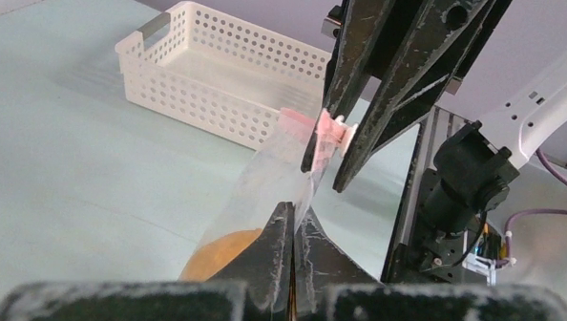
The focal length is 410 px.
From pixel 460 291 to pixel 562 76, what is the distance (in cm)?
49.1

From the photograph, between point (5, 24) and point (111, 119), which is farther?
point (5, 24)

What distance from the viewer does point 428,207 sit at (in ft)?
1.761

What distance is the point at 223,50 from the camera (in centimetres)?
71.9

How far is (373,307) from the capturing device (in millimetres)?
33

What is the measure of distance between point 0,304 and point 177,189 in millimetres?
203

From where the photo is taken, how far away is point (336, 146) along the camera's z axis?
0.165 meters

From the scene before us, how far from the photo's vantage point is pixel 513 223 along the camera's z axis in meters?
0.600

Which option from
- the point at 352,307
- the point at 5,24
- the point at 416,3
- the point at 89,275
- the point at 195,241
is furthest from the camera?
the point at 5,24

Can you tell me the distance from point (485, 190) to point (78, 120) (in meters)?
0.515

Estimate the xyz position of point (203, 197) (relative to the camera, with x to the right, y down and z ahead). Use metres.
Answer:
(-0.096, 0.045, 0.504)

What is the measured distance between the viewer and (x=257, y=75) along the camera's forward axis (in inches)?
28.43

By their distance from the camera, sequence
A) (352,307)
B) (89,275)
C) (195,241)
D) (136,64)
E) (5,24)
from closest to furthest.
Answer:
(352,307) < (89,275) < (195,241) < (136,64) < (5,24)

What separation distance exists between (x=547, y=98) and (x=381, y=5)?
365mm

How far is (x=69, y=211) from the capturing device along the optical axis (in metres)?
0.447

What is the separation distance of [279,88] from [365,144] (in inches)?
22.16

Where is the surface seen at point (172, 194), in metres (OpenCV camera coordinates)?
(-0.132, 0.041, 0.496)

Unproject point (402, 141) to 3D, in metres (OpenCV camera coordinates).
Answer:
(0.201, -0.031, 0.686)

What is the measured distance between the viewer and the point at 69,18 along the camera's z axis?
0.724 metres

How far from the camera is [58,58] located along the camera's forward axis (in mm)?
637

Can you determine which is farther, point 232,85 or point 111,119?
point 232,85

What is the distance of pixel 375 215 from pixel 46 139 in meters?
0.428

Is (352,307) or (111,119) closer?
(352,307)
